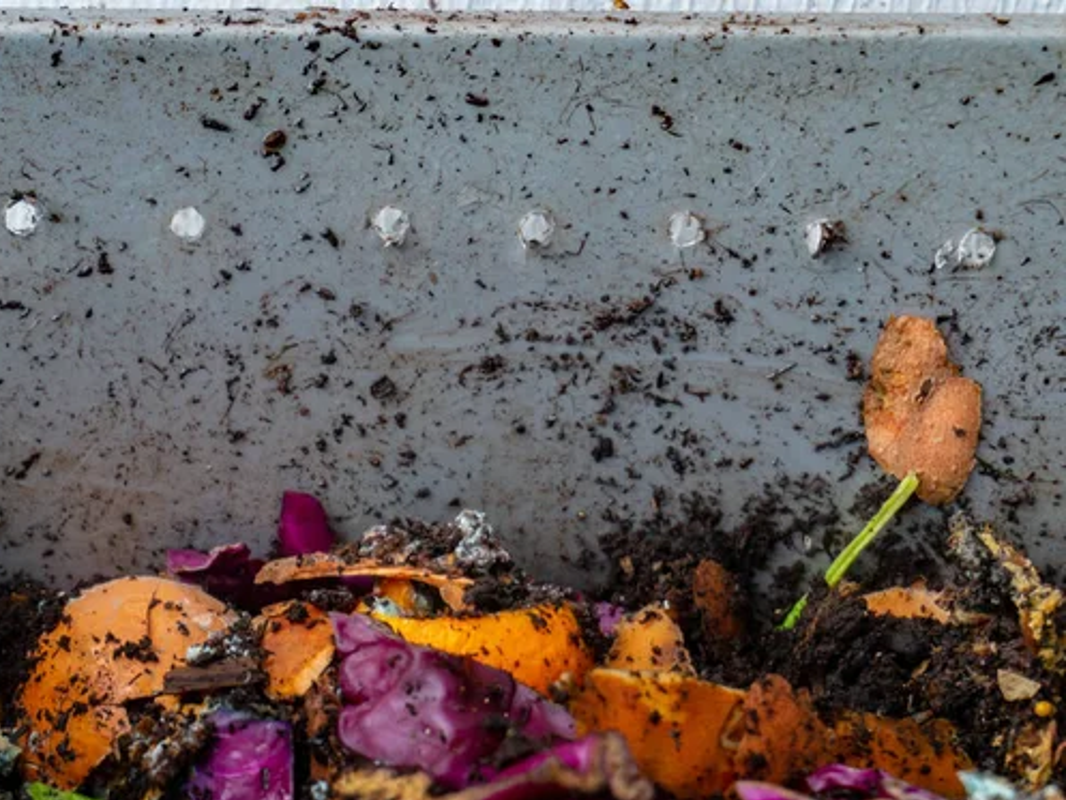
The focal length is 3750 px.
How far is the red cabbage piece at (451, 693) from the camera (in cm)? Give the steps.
Edge pixels: (335, 643), (572, 738)
Actual span ~ 5.7 cm
Apparent span = sqrt((572 - 335)**2 + (738 - 643)**2) = 255 px
Depth = focal length * actual span / apparent span = 3750 * 5.7 / 255 = 83.8 cm
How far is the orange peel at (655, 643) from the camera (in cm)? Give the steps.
Edge pixels: (604, 664), (692, 664)
Actual span ~ 2.1 cm
Apparent span = 692 - 604 = 88 px
Depth = focal length * actual span / apparent span = 3750 * 2.1 / 88 = 89.5 cm
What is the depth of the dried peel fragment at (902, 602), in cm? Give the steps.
Edge pixels: (863, 600), (953, 610)
Actual span ~ 2.2 cm
Apparent span = sqrt((953 - 863)**2 + (610 - 600)**2) = 91 px
Depth = focal length * actual span / apparent span = 3750 * 2.2 / 91 = 90.7 cm
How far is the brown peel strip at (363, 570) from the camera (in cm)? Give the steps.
Edge pixels: (263, 564), (467, 591)
Actual span ~ 4.9 cm
Apparent span = sqrt((467 - 263)**2 + (591 - 564)**2) = 206 px
Depth = focal length * actual span / apparent span = 3750 * 4.9 / 206 = 89.2 cm
